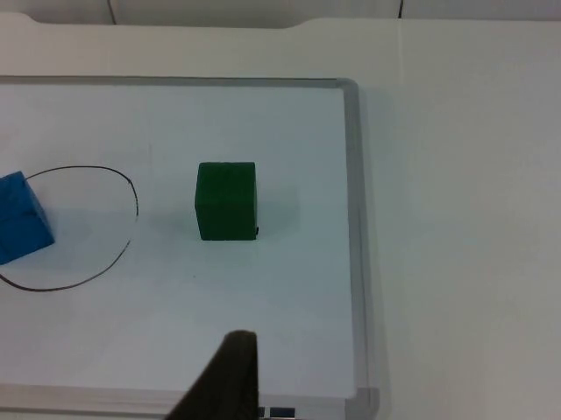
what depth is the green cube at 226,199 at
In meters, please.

0.430 meters

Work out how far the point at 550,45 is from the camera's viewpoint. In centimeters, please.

64.3 centimeters

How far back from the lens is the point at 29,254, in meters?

0.466 meters

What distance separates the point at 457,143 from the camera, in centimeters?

54.3 centimeters

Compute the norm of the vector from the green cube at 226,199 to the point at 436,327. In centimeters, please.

19.2 centimeters

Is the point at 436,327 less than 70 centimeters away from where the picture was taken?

yep

